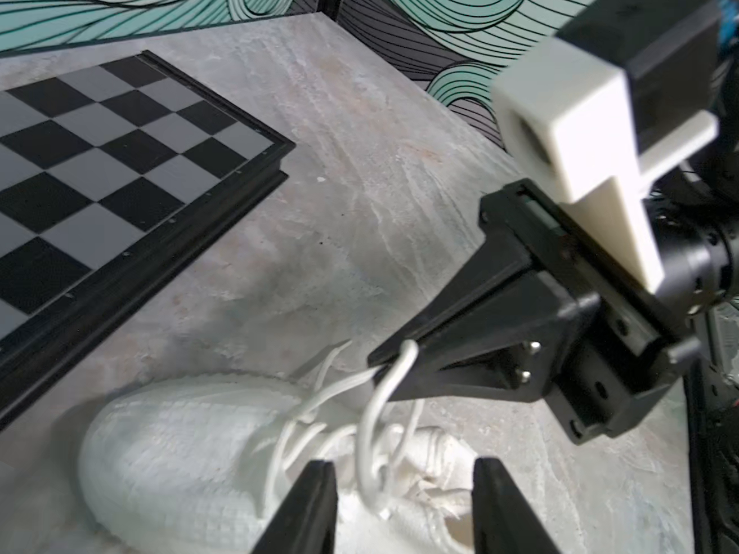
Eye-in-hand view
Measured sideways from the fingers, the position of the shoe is 10.6cm to the left.
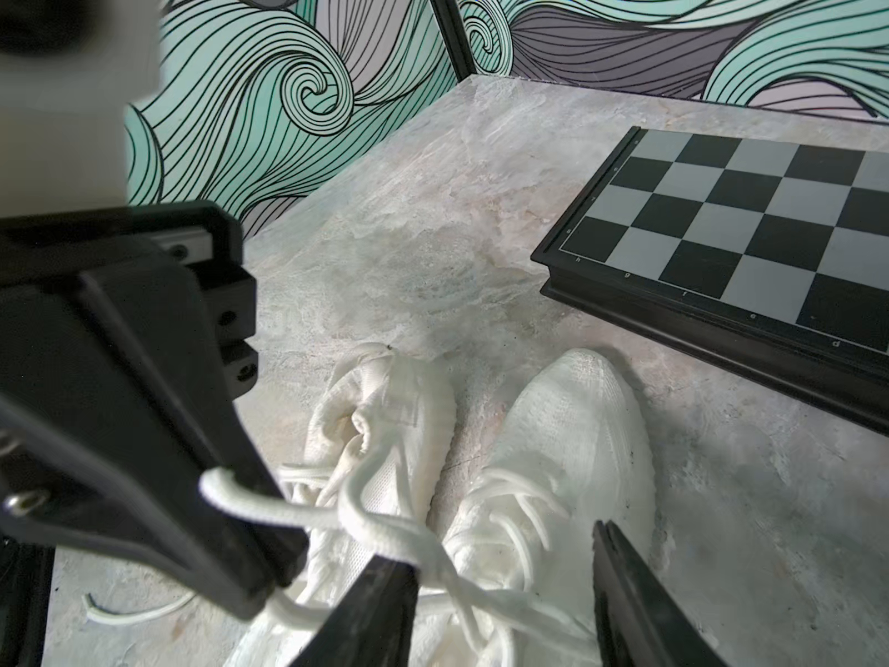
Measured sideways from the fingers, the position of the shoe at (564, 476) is 3.2cm to the right.
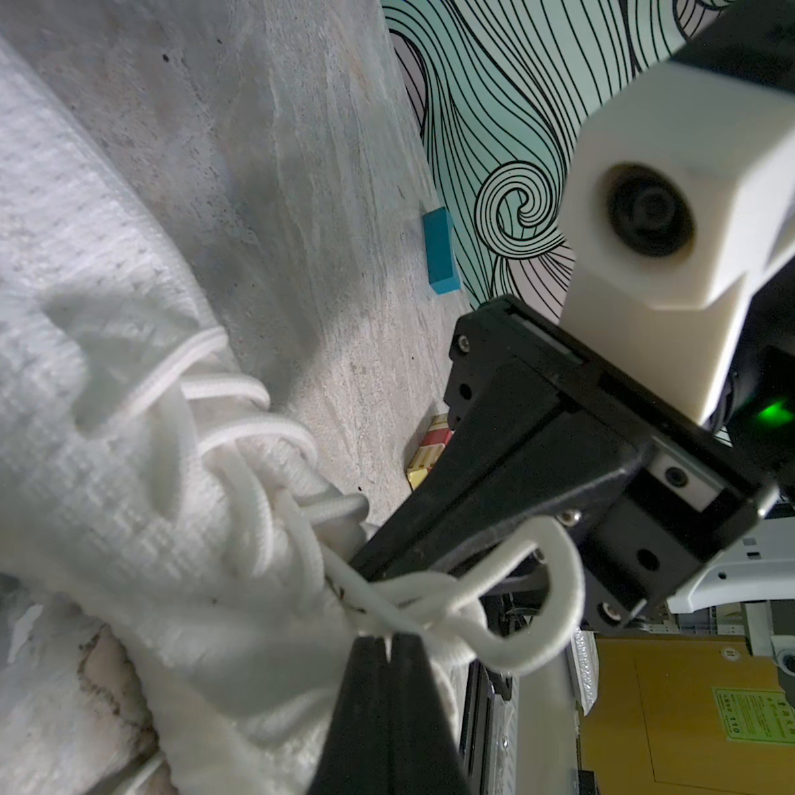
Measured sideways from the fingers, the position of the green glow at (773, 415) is 16.9cm to the right.
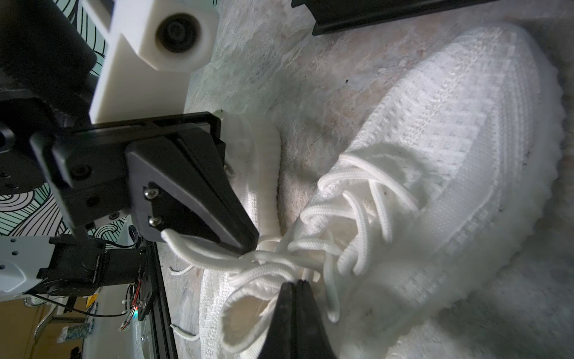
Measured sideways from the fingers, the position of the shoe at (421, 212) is 5.9cm to the right.
